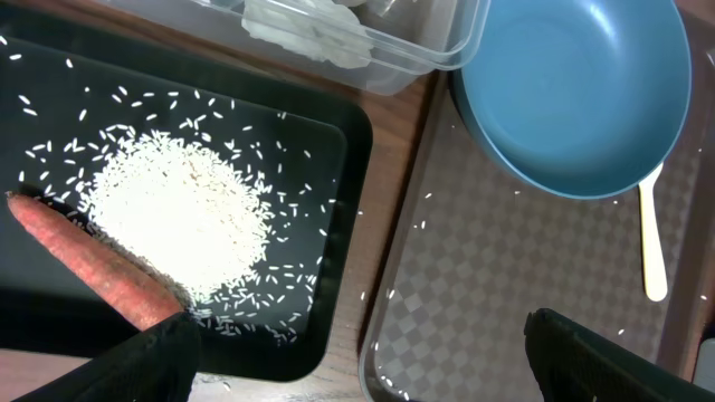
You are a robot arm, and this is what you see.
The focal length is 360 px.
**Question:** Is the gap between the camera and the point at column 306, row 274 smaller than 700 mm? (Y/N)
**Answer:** Y

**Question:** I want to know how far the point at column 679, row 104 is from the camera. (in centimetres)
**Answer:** ~28.7 cm

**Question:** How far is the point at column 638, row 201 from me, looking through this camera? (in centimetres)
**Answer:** ~33.5 cm

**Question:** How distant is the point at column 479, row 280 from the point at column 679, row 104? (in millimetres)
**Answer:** ~213 mm

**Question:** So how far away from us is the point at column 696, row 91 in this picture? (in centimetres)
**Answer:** ~35.0 cm

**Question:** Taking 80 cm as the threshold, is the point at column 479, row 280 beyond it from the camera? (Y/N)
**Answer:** N

